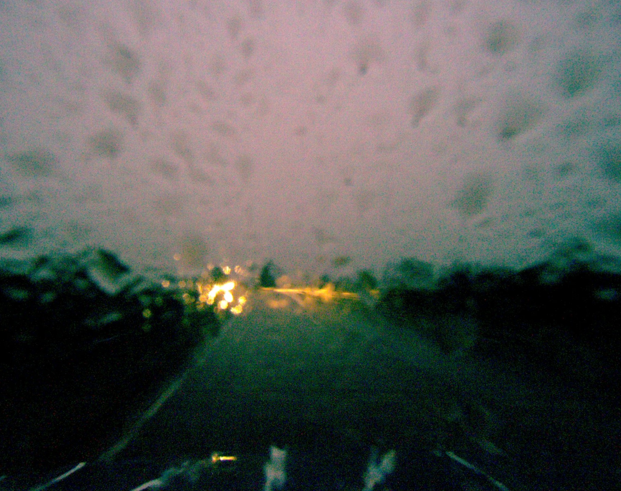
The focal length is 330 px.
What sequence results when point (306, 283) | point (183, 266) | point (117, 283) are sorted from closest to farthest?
point (183, 266) < point (306, 283) < point (117, 283)

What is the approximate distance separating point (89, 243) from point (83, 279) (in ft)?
24.2

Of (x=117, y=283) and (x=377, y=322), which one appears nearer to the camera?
(x=377, y=322)

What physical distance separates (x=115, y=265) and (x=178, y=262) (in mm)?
61150

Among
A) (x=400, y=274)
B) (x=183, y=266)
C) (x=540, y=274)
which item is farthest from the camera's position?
(x=400, y=274)

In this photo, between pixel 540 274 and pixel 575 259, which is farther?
pixel 575 259

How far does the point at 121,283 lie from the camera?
198 feet

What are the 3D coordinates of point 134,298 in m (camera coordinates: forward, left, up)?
(62.34, 35.23, -10.49)

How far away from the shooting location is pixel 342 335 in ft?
32.4

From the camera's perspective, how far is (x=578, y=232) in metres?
30.3

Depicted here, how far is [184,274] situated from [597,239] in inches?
1347

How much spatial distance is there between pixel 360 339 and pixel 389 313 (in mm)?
6541

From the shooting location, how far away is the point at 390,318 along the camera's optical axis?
13.8 meters

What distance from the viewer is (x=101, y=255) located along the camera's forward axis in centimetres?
5832

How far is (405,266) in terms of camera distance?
62.4 m

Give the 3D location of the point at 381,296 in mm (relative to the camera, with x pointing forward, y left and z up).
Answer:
(21465, -4379, -3300)

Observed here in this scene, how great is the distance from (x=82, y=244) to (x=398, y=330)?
66780 millimetres

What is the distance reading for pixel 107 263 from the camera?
59139 millimetres

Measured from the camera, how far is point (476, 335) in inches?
376

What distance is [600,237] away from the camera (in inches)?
1176

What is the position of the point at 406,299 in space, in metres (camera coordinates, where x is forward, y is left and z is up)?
(15.00, -4.17, -2.44)

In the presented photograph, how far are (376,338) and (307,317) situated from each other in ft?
21.6
